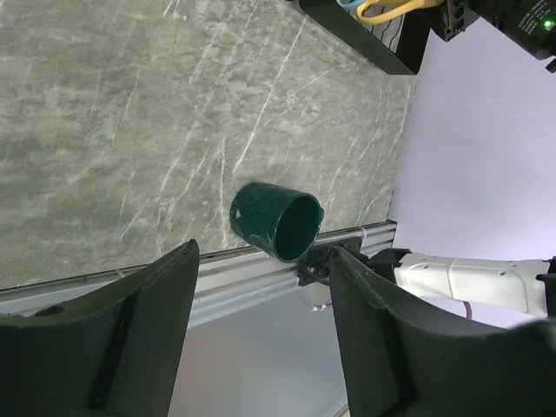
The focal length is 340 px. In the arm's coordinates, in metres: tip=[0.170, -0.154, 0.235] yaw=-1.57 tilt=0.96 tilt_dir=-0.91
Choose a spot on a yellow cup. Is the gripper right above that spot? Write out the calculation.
Yellow cup: at (377, 19)
Where the gripper would land: (74, 167)
Error right in the picture ≈ 0.361 m
Error up in the picture ≈ 0.152 m
Picture right, in the arm's axes = (cos(yaw), sin(yaw)) = (cos(-1.57), sin(-1.57)) = (0.001, -1.000)
Picture up, in the arm's axes = (-sin(yaw), cos(yaw)) = (1.000, 0.001)
Move = error right * picture right + error up * picture up = 0.361 * (0.001, -1.000) + 0.152 * (1.000, 0.001) = (0.152, -0.361) m
New position = tip + move = (0.170, -0.154) + (0.152, -0.361) = (0.322, -0.515) m
Distance to move = sqrt(0.152^2 + (-0.361)^2) = 0.392 m
Lined up (within 0.02 m)? 0.392 >= 0.02, so no
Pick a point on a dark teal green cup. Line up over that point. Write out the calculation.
Dark teal green cup: at (276, 219)
Where the gripper would land: (74, 167)
Error right in the picture ≈ 0.171 m
Error up in the picture ≈ -0.074 m
Picture right, in the arm's axes = (cos(yaw), sin(yaw)) = (cos(-1.57), sin(-1.57)) = (0.001, -1.000)
Picture up, in the arm's axes = (-sin(yaw), cos(yaw)) = (1.000, 0.001)
Move = error right * picture right + error up * picture up = 0.171 * (0.001, -1.000) + (-0.074) * (1.000, 0.001) = (-0.074, -0.171) m
New position = tip + move = (0.170, -0.154) + (-0.074, -0.171) = (0.096, -0.325) m
Distance to move = sqrt((-0.074)^2 + (-0.171)^2) = 0.186 m
Lined up to begin with (within 0.02 m)? 0.186 >= 0.02, so no
